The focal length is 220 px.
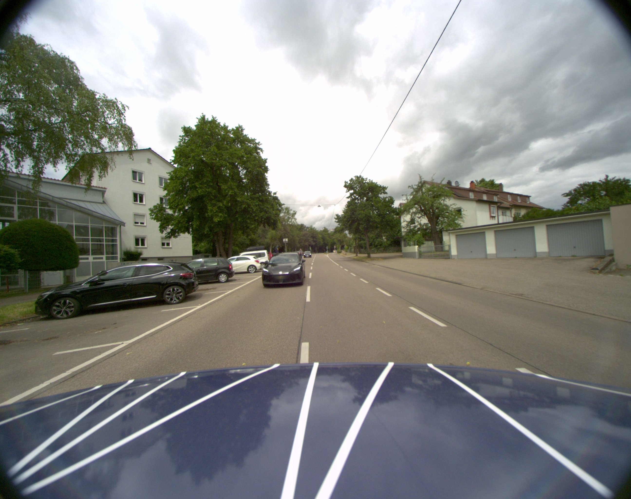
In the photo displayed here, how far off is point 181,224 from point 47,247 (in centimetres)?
789

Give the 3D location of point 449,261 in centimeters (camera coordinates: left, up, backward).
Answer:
(-1141, -77, -1906)

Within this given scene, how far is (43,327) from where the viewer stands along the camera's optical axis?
6.03 m

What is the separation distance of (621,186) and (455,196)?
1560 cm

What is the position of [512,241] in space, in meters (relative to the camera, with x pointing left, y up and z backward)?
(-14.15, 0.73, -16.01)

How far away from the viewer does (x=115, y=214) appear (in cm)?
2181

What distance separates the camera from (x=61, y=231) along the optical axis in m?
12.9

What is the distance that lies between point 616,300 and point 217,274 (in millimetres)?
14684

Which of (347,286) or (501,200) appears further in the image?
(501,200)

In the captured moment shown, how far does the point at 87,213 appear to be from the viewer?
18.4 meters

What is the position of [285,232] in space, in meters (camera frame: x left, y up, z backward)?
(7.00, 4.26, -49.49)

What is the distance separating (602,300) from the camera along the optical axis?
5.87 m

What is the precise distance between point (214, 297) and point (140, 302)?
2.41m

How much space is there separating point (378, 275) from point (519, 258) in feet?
34.9

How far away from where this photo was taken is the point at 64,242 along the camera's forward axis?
12680mm

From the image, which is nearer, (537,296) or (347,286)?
(537,296)

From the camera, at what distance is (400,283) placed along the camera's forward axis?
10677 millimetres

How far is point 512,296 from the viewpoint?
22.9 feet

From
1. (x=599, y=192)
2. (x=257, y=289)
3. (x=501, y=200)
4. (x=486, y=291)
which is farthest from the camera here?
(x=501, y=200)

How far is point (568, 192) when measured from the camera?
27413 mm

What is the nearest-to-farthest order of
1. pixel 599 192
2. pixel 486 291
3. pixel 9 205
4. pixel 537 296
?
pixel 537 296, pixel 486 291, pixel 9 205, pixel 599 192

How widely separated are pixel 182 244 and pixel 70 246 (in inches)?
697
